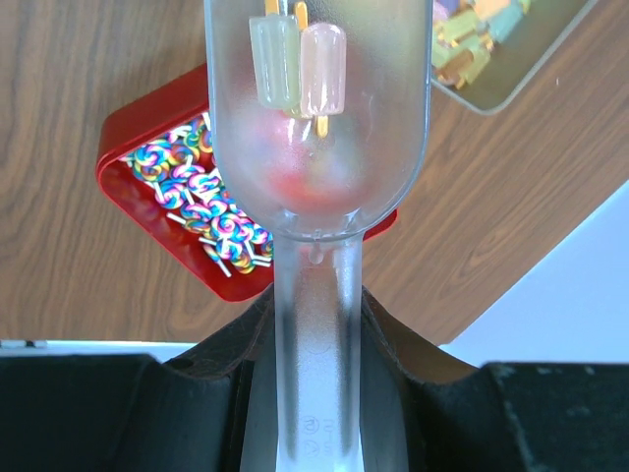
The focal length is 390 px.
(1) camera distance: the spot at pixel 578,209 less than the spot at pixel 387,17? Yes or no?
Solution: No
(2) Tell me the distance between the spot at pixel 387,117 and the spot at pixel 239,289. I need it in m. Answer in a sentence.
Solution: The real-world distance between the spot at pixel 387,117 and the spot at pixel 239,289 is approximately 0.29 m.
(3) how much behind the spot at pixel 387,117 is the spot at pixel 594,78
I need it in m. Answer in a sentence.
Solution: In this image, the spot at pixel 594,78 is behind the spot at pixel 387,117 by roughly 0.28 m.
